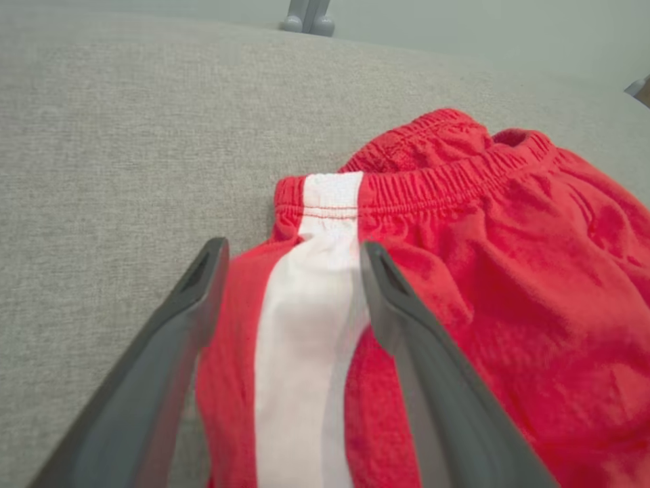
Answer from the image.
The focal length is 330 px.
camera to the elastic waistband at 447,170 distance pls
(in cm) No need to be exact. Format: JSON
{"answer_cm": 16}
Find the difference in distance from the camera, the point at 112,129 versus the point at 440,356. (in cm) No need to be exact. Format: JSON
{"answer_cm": 6}
Find the distance between the point at 246,34 and the camera. (in cm) No need to be exact. Format: JSON
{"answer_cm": 20}
i need the depth for the point at 518,30
(in cm) No need to be exact. Format: JSON
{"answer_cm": 67}
